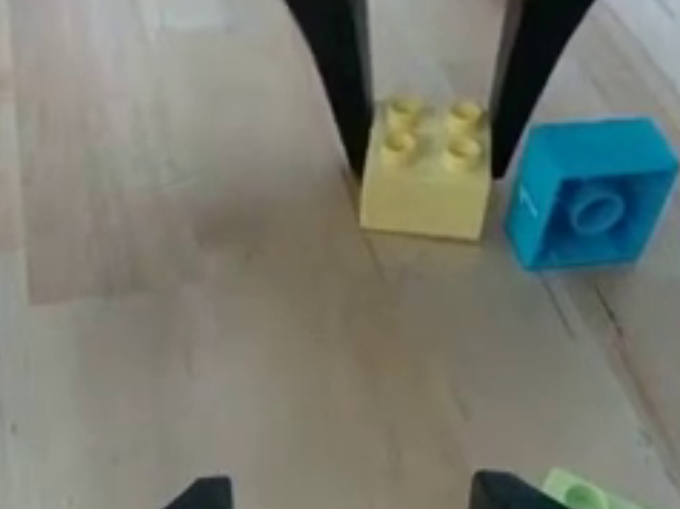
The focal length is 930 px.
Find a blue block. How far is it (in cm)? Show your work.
Position in the image: (598, 167)
Opposite edges: (513, 199), (670, 188)
Apparent size = sqrt((670 - 513)^2 + (199 - 188)^2) = 157 px
Actual size ≈ 3.8 cm
Distance from the camera = focal length * actual size / apparent size = 930 * 3.8 / 157 = 22.5 cm
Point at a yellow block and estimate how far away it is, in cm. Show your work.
Position in the image: (427, 181)
Opposite edges: (421, 232), (434, 110)
Apparent size = sqrt((434 - 421)^2 + (232 - 110)^2) = 123 px
Actual size ≈ 3.3 cm
Distance from the camera = focal length * actual size / apparent size = 930 * 3.3 / 123 = 25.0 cm
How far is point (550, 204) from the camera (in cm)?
22.2
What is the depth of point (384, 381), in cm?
21.6
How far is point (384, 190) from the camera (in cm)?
24.0
